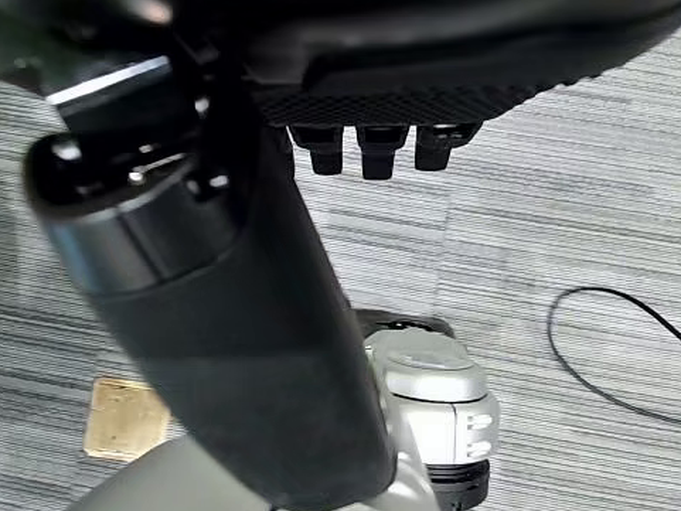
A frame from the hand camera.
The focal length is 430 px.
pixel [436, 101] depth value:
0.08 meters
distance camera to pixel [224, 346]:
0.07 meters
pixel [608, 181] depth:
0.64 meters
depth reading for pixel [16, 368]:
0.68 meters
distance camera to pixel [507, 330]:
0.63 meters
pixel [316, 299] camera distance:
0.07 meters
